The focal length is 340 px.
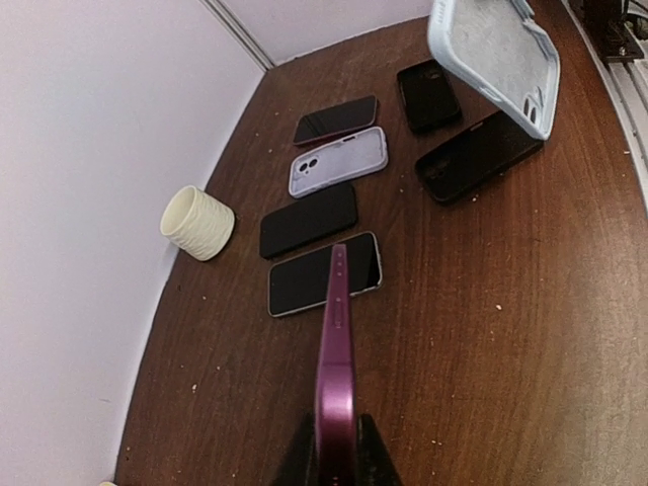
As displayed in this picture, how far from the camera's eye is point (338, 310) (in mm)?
94

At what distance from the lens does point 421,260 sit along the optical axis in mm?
342

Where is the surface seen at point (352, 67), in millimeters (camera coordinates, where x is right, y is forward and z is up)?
(37, 586, 356)

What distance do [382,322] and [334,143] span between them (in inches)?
11.00

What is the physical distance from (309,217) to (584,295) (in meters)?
0.33

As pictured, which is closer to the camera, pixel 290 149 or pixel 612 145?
pixel 612 145

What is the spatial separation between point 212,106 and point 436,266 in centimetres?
63.1

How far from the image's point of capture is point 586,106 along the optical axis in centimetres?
30.7

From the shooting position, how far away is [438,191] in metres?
0.36

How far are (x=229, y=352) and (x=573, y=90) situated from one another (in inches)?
22.16

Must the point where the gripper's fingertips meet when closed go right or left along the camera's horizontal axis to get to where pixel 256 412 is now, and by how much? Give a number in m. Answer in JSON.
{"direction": "left", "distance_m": 0.090}

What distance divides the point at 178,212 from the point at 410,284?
1.283ft

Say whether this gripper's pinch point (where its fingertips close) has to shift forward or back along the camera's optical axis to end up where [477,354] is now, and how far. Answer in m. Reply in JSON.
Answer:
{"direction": "forward", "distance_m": 0.179}

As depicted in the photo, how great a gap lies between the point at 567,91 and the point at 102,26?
2.593ft

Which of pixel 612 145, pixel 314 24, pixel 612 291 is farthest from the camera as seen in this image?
pixel 314 24

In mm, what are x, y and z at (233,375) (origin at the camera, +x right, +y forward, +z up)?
(-127, 402, -154)

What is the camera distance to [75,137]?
0.45 m

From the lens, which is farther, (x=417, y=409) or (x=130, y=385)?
(x=130, y=385)

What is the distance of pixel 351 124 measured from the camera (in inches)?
19.30

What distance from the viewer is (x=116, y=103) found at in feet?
1.67

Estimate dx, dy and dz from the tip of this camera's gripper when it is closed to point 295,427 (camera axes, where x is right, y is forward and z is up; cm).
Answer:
(-4.1, 23.4, -13.0)

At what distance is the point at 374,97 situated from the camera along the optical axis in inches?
19.54

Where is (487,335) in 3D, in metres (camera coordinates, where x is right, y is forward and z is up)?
(0.136, 0.275, -0.072)

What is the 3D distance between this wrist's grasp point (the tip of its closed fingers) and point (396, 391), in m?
0.22

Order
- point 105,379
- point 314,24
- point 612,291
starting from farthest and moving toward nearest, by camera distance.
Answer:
1. point 314,24
2. point 105,379
3. point 612,291

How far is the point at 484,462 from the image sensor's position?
0.742ft

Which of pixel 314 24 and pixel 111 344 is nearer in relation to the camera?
pixel 111 344
